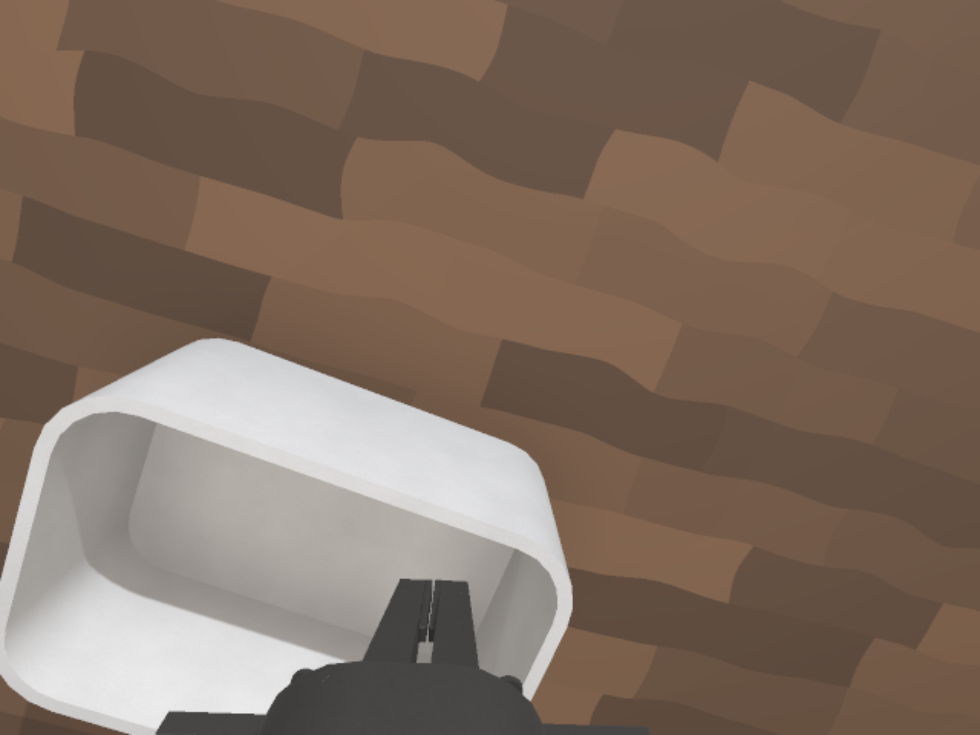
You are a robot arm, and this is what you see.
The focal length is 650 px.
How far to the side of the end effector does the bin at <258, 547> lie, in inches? 3.5 inches to the left.
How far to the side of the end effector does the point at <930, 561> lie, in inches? 8.8 inches to the right.
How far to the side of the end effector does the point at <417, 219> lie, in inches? 0.5 inches to the left.
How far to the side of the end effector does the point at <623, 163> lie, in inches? 2.7 inches to the right.
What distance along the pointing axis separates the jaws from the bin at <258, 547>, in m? About 0.108 meters.
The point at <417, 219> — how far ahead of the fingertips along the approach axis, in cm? About 11.3 centimeters.
